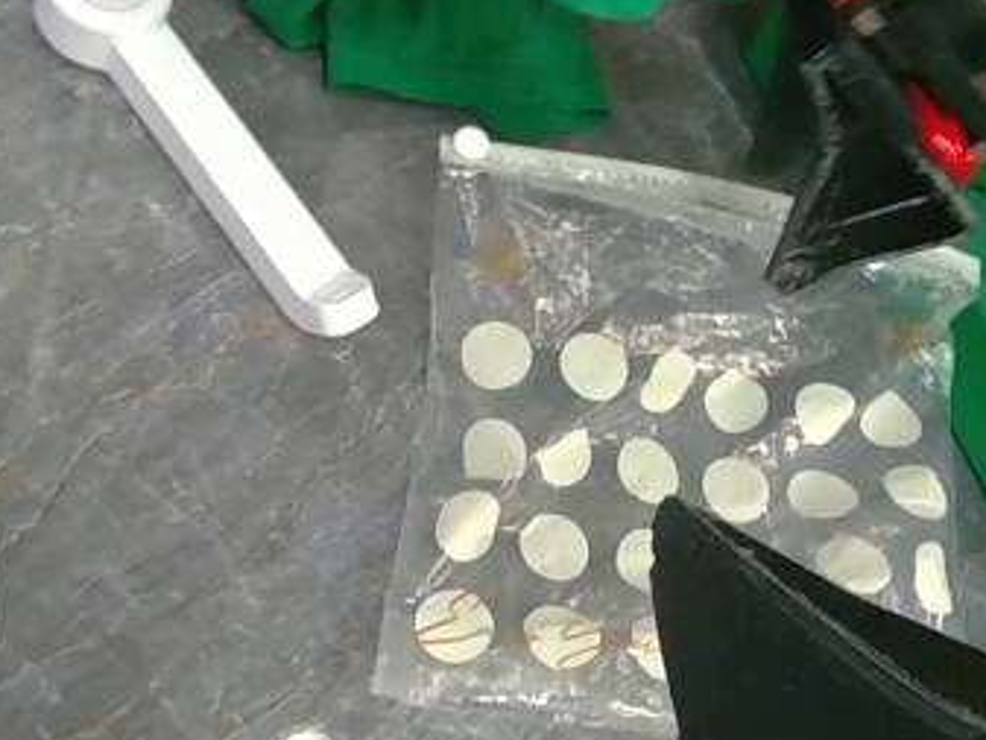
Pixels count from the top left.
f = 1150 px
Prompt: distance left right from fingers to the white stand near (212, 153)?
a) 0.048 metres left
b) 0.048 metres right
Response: a) 0.048 metres left

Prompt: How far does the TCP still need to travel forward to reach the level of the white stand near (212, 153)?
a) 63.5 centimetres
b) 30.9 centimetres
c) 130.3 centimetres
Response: b) 30.9 centimetres

